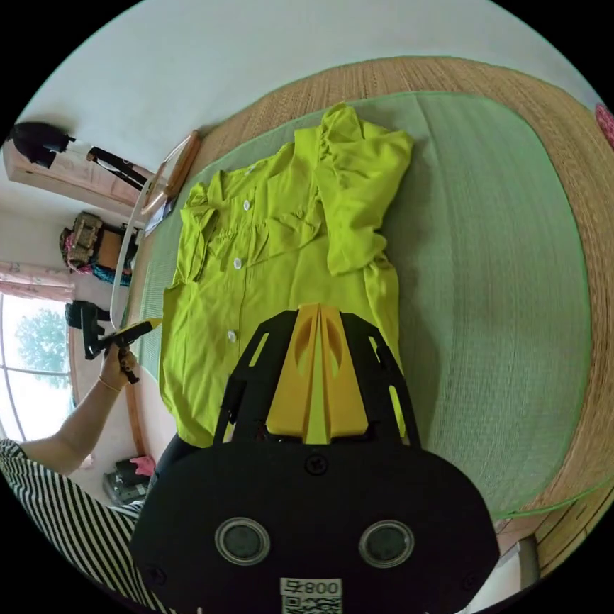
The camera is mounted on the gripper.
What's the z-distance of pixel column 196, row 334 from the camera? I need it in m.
0.382m

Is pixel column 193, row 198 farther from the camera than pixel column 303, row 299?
yes

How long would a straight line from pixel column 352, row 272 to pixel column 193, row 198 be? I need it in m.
0.506m

